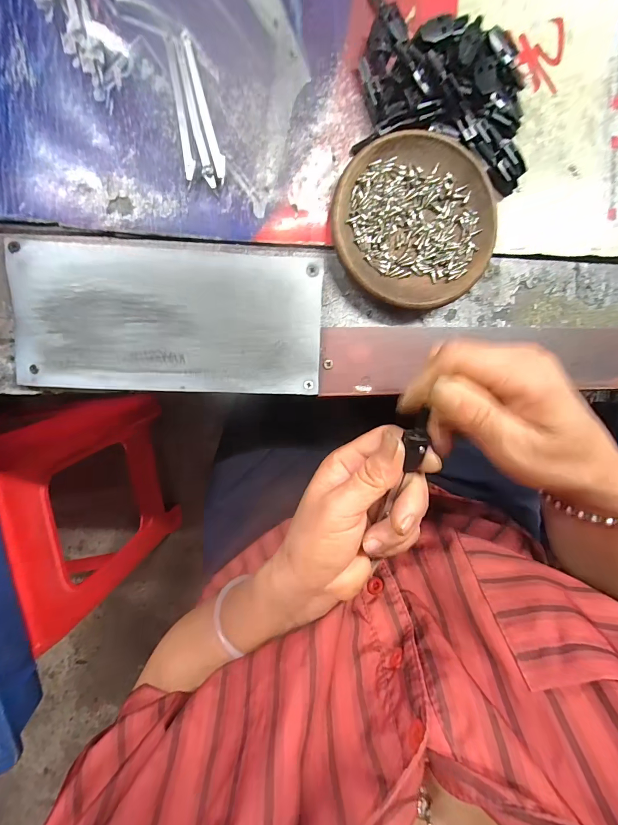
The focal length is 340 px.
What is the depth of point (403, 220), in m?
0.234
